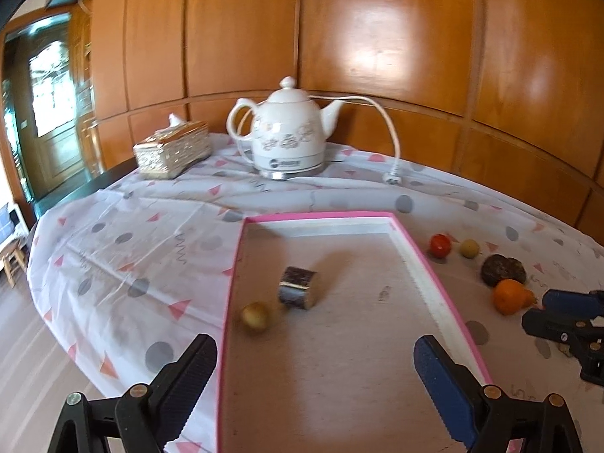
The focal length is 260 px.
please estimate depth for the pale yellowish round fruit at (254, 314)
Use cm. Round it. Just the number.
20
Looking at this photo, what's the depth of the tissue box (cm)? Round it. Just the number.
45
